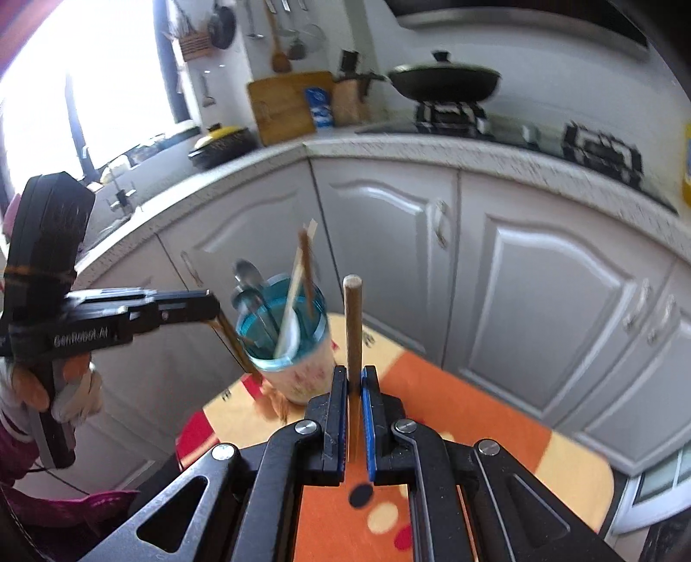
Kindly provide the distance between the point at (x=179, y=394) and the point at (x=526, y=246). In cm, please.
Roughly 97.3 cm in a straight line.
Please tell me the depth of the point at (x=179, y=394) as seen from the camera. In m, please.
Roughly 0.679 m.
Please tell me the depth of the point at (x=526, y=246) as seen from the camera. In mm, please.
That's 400 mm.
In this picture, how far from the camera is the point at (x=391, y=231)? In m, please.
About 0.646 m.
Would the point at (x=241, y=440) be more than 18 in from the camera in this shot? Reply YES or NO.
NO
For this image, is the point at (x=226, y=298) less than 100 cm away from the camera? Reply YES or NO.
YES
